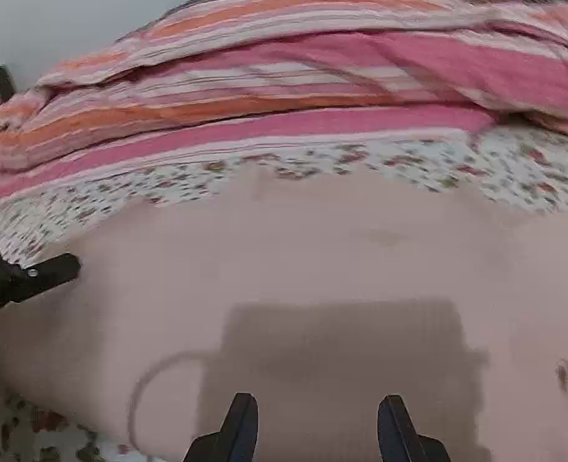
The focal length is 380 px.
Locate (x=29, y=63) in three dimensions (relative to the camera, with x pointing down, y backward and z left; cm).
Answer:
(-61.2, -100.3, 85.5)

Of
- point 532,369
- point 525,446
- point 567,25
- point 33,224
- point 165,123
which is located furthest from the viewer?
point 165,123

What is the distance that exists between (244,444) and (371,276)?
15.0 centimetres

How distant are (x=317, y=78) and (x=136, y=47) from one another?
331 mm

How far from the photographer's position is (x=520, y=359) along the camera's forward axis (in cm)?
15.6

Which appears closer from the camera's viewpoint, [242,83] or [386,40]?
[386,40]

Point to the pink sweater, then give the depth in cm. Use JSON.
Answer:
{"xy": [341, 319], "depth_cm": 19.9}

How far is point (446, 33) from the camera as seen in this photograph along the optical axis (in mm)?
431

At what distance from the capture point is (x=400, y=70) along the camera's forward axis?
0.460m

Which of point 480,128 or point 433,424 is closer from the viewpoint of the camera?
point 433,424

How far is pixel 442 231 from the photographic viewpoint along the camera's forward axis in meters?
0.248

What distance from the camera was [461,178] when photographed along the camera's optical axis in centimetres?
34.9

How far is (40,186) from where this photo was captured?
0.626 meters

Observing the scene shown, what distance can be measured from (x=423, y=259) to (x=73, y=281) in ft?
0.819

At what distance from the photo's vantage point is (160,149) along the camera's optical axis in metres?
0.577

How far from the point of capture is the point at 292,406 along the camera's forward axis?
16.6 centimetres

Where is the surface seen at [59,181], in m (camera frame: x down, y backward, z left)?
(-0.108, -0.612, 0.406)

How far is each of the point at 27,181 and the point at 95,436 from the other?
694 millimetres
